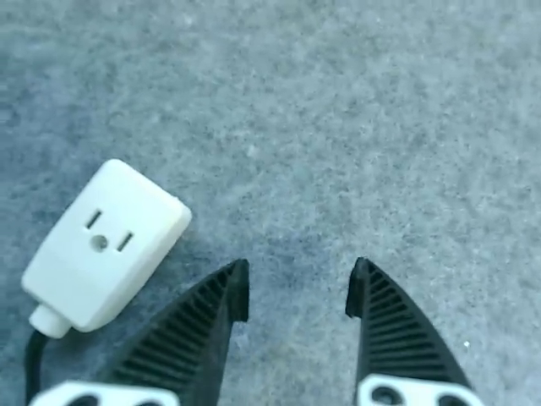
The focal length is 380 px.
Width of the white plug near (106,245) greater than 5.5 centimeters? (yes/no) No.
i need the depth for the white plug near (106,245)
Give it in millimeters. Measured from the camera, the white plug near (106,245) is 121 millimeters away.
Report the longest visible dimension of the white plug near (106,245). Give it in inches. The estimate for the length of the white plug near (106,245) is 2.3 inches.
